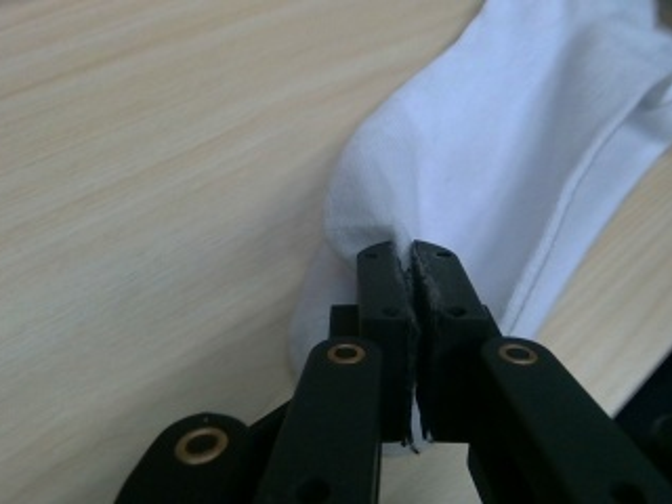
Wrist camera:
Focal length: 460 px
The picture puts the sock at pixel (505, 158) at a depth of 168 mm.
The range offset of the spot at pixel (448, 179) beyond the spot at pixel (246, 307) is 27 mm.
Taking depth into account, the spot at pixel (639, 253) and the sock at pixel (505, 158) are 62 mm apart.
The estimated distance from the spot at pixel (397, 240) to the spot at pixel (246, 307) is 48 mm.
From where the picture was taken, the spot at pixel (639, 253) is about 163 mm away.
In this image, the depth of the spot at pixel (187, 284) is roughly 135 mm.
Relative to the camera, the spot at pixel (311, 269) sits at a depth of 137 mm.
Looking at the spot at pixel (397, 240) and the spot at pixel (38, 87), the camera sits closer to the spot at pixel (397, 240).
